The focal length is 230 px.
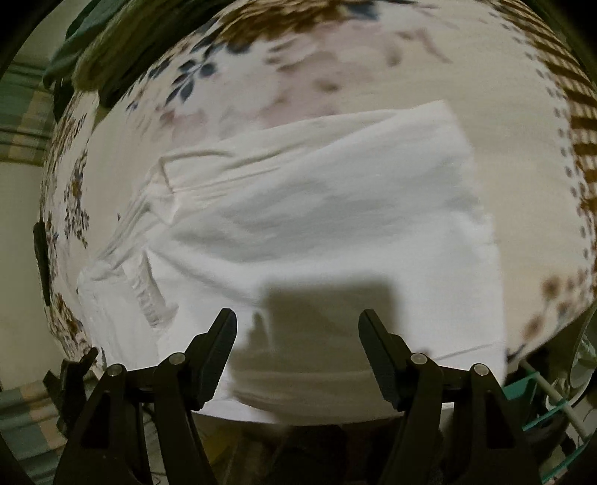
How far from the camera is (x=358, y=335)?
0.149 meters

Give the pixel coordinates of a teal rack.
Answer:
(521, 389)

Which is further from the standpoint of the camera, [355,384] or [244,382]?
[244,382]

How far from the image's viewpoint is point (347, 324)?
0.497 ft

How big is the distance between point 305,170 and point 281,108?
7.2 cm

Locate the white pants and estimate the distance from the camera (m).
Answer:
(317, 224), 0.146 m

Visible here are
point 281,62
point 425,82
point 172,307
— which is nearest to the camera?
point 425,82

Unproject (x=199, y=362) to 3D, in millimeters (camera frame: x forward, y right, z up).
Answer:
(74, -37, -41)

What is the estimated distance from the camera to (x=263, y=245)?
0.530 ft

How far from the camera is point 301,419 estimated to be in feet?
0.521

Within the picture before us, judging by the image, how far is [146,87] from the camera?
21.3cm

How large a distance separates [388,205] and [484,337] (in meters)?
0.117

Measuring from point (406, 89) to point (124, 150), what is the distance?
336 millimetres

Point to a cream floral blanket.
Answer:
[485, 75]

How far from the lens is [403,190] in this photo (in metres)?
0.126

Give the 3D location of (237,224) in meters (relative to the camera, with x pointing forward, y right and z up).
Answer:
(0.163, -0.044, 0.021)

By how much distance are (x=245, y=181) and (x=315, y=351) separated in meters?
0.140

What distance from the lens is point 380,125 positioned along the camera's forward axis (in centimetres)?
11.6

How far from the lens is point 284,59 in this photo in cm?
14.5

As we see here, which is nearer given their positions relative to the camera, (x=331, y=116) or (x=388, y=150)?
(x=388, y=150)
